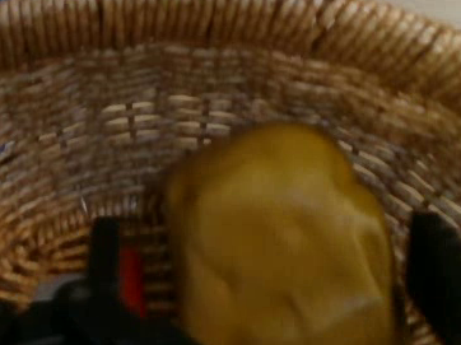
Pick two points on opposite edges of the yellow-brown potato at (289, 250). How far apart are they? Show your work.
Actual span ≈ 5.0 cm
Opposite edges: (175, 268), (390, 235)
Span in pixels = √((390 - 175)² + (268 - 235)²) = 218 px
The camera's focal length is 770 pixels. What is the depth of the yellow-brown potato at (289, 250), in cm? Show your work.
Distance = focal length × actual span / span in pixels = 770 × 5.0 / 218 = 17.7 cm
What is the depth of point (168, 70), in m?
0.202
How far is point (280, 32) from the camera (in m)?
0.181
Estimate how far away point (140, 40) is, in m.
0.192
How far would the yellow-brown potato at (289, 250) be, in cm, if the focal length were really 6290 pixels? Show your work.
Distance = focal length × actual span / span in pixels = 6290 × 5.0 / 218 = 144.3 cm
